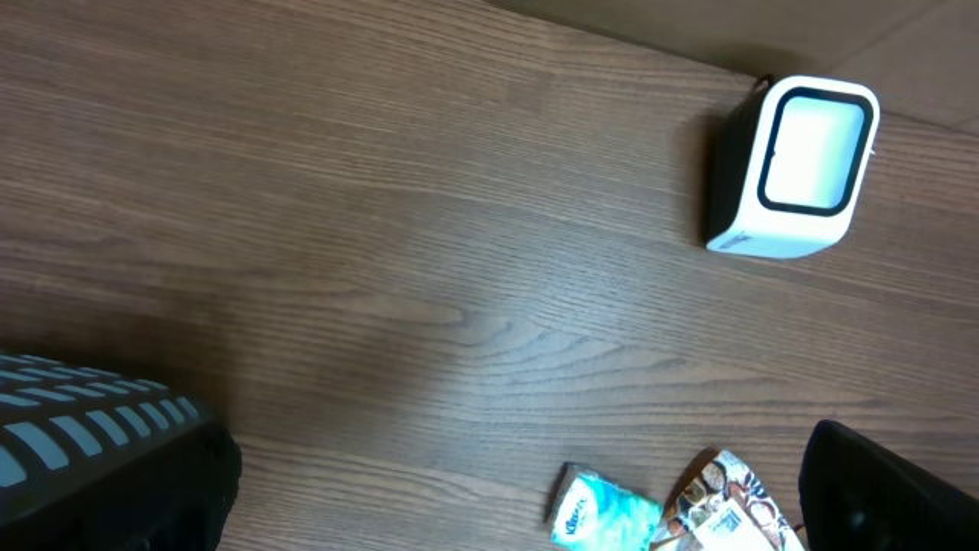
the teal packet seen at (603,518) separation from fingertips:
31.0 cm
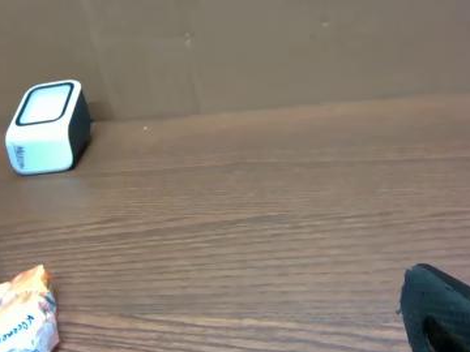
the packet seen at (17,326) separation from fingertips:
26.1 cm
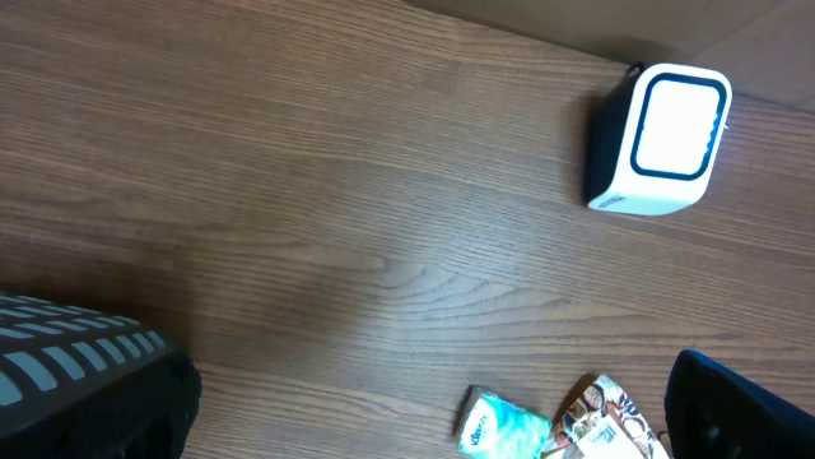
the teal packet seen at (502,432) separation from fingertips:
31.3 cm
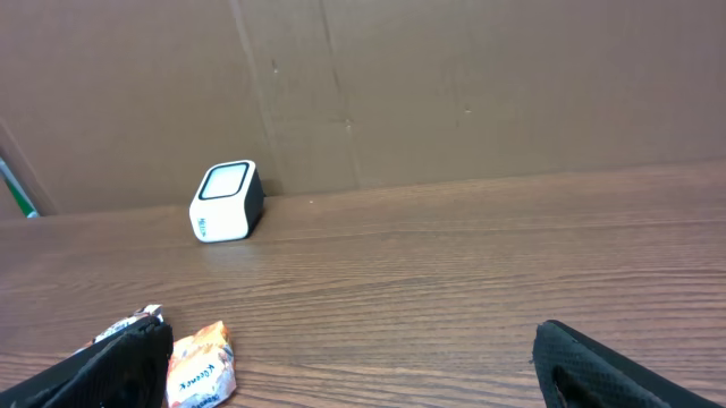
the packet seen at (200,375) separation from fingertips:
26.1 cm
